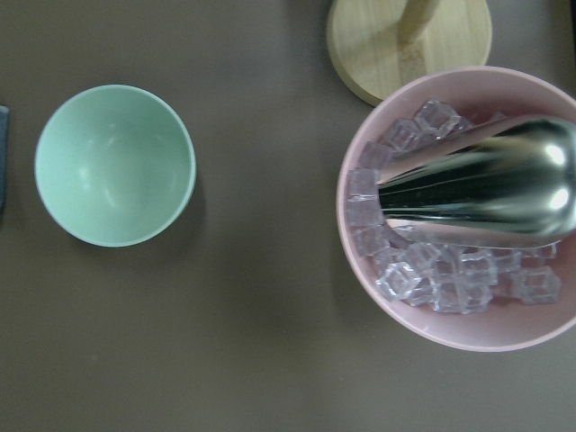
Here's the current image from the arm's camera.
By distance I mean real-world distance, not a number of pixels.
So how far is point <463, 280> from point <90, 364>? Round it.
Estimated: 34 centimetres.
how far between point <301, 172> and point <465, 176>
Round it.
Around 15 centimetres.
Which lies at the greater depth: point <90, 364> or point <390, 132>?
It would be point <90, 364>.
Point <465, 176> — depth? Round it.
I'd say 28 centimetres.
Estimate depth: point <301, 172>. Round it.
The depth is 39 centimetres.
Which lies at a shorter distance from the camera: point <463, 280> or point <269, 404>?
Point <463, 280> is in front.
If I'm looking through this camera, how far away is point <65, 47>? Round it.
It's roughly 40 centimetres from the lens.
